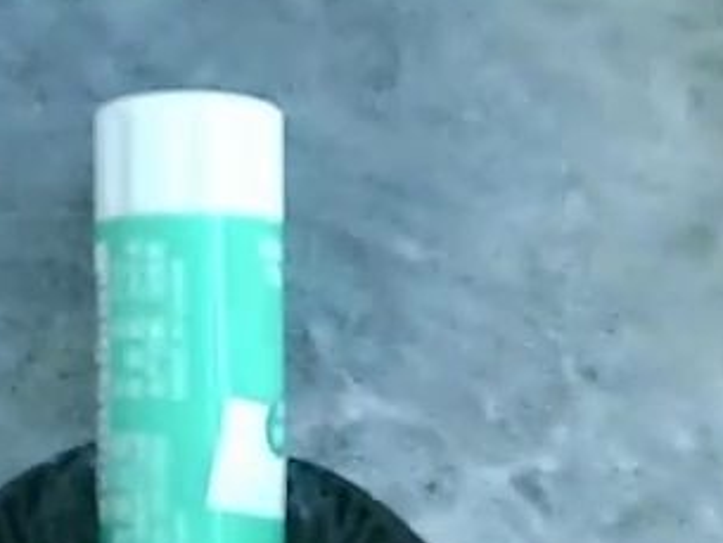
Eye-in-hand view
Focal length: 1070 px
**How far back from the lens is the surface at (233, 81)?**
Close to 12.7 cm.

**Depth ordering question: the surface at (517, 482) in front of the surface at (242, 304) relative to the camera?**
No.

**How long would a straight line from the surface at (103, 41) to the surface at (233, 81) be?**
My estimate is 1.6 cm.

**How far is the surface at (242, 304) from the surface at (508, 456)?**
Estimated: 5.0 cm.

**Distance, the surface at (432, 515) to the surface at (517, 482)?**
1.2 cm

